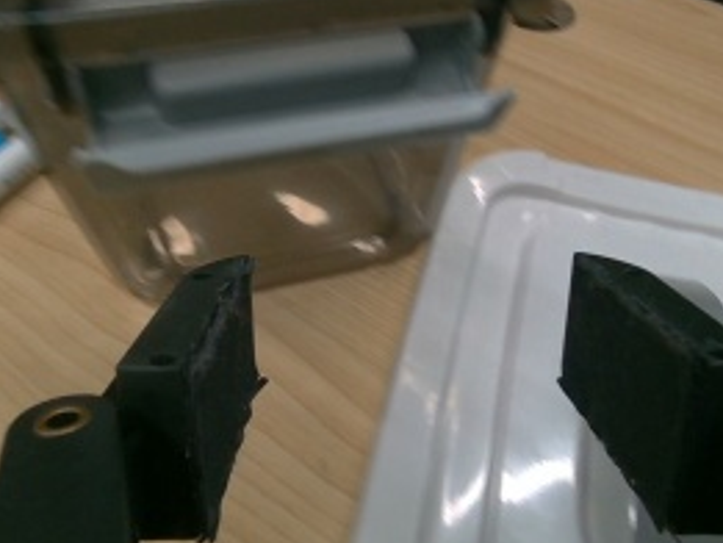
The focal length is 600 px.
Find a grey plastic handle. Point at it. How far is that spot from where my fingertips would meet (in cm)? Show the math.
Where the fingertips would meet: pixel (406, 290), depth: about 11.2 cm
Grey plastic handle: pixel (427, 117), depth: about 15.2 cm
Forward = object depth - fingertip depth = 15.2 - 11.2 = 4.0 cm
Right of the fingertips: about 0.9 cm
Down from the fingertips: about -4.1 cm
Straight-line distance = sqrt(forward^2 + right^2 + down^2) = sqrt(4.0^2 + 0.9^2 + (-4.1)^2) = 5.8 cm
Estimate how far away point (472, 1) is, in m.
0.14
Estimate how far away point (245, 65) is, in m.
0.14
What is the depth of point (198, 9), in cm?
12.1
